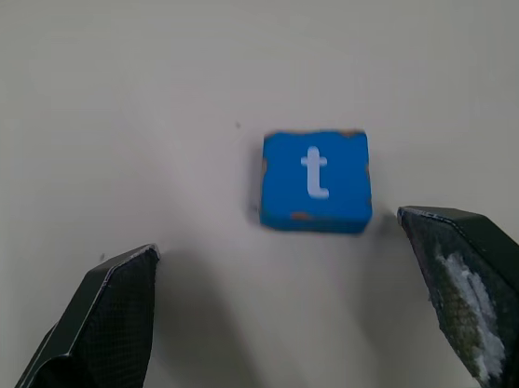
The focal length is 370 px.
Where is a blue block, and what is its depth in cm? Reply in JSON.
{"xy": [316, 188], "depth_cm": 10.0}
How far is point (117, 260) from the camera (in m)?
0.09
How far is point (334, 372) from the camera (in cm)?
9.1
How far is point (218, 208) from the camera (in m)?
0.11
